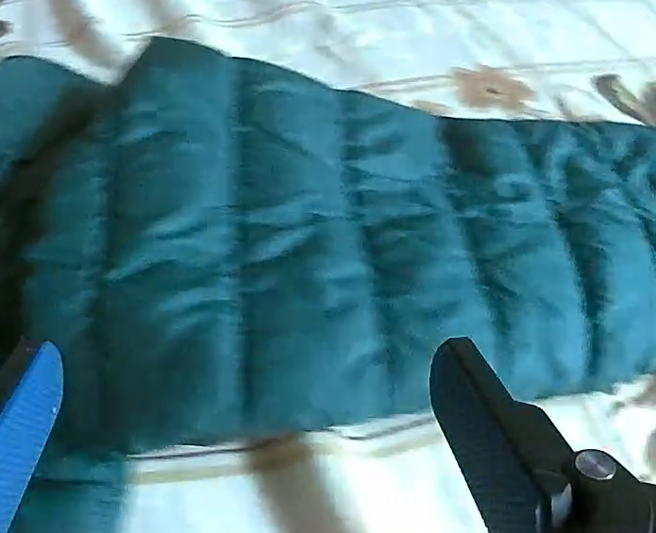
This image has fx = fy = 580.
Give me the range from the camera to pixel 509,233. (Unit: centimetres) Number only.
=> 23.1
Is pixel 406,360 out past 40cm from the camera? (yes/no)
=> No.
What depth would a depth sensor at the camera report for pixel 546,322 in centimetres? Number only.
=> 20.4
Does the camera see pixel 568,100 from a shorter distance than pixel 65,209? (yes/no)
=> No.
